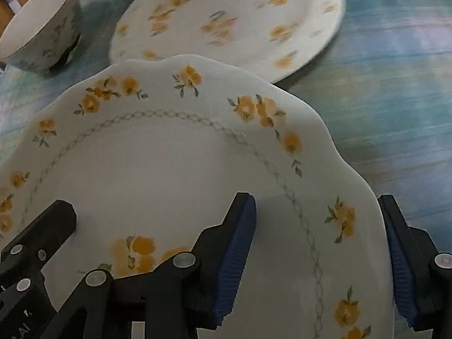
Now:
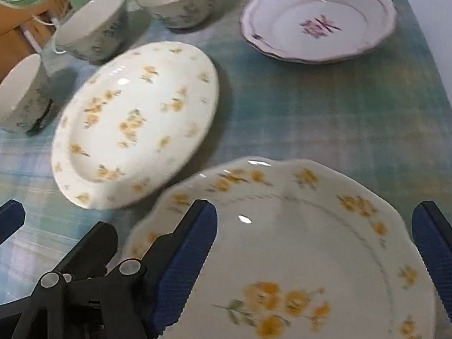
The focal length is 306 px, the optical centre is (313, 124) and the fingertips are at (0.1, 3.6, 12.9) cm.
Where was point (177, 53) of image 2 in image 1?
out of view
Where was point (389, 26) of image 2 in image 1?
out of view
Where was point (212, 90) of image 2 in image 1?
out of view
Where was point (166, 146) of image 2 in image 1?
[281, 34]
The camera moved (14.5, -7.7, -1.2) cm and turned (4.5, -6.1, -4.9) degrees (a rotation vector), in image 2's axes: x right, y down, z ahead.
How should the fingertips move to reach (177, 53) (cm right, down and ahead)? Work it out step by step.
In image 1: out of view, so can't triangulate
Estimated depth: about 30.8 cm
Right of the camera: about -15.1 cm
Down from the camera: about -7.8 cm
Offset = (right, down, depth) - fingertips = (-15.1, -7.8, 30.8) - (0.1, 3.6, 12.9) = (-15.2, -11.4, 17.9) cm
Is that point where the fingertips would close? no
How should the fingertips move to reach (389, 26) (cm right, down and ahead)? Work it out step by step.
In image 1: out of view, so can't triangulate
Estimated depth: about 30.6 cm
Right of the camera: about 8.1 cm
Down from the camera: about -10.4 cm
Offset = (right, down, depth) - fingertips = (8.1, -10.4, 30.6) - (0.1, 3.6, 12.9) = (8.0, -14.0, 17.7) cm
Is that point where the fingertips would close? no
